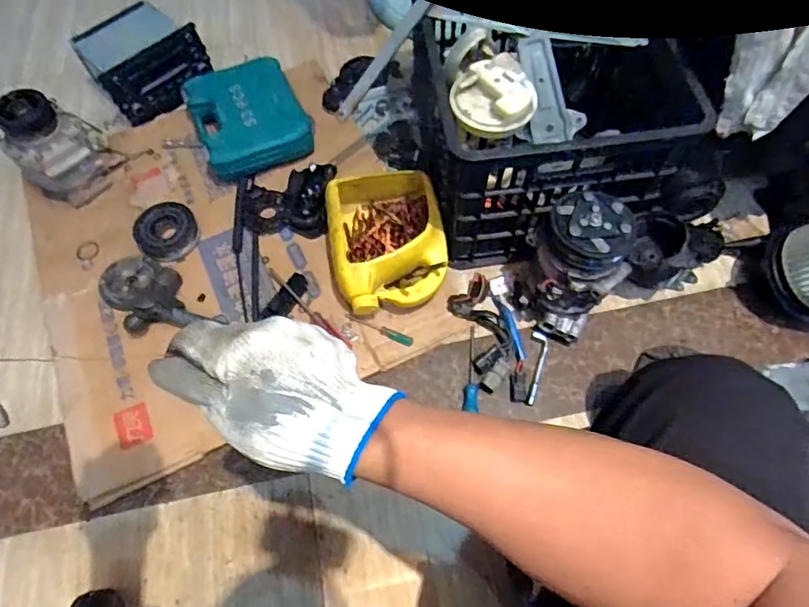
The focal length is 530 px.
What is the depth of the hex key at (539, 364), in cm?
82.1
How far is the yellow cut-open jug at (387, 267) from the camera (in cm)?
86.2
